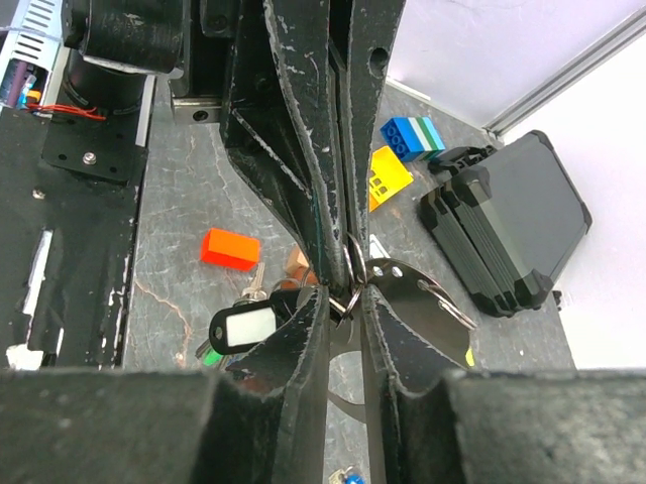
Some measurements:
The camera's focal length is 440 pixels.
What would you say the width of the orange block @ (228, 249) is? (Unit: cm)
3.3 cm
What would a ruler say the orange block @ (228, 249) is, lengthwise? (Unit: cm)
5.3 cm
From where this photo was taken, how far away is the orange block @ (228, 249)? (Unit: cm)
41.7 cm
